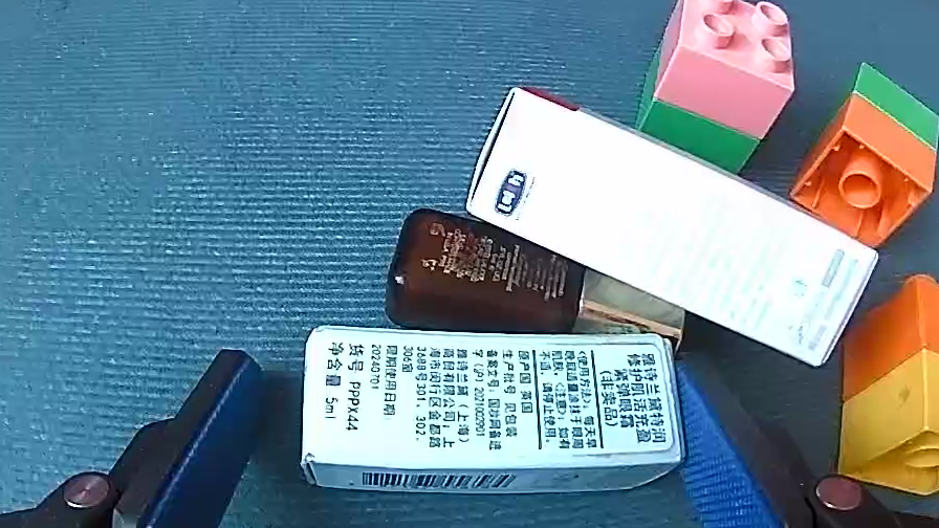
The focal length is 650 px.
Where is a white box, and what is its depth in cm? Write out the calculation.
Location: (581, 184)
Edge pixels: (641, 290), (698, 161)
Apparent size = √((698 − 641)² + (290 − 161)²) = 141 px
Physical size ≈ 2.5 cm
Distance from the camera = focal length × physical size / apparent size = 650 × 2.5 / 141 = 11.5 cm
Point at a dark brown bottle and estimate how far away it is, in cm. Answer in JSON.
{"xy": [458, 275], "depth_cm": 12.0}
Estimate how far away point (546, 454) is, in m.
0.10
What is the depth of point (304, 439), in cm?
9.5
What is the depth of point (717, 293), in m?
0.11
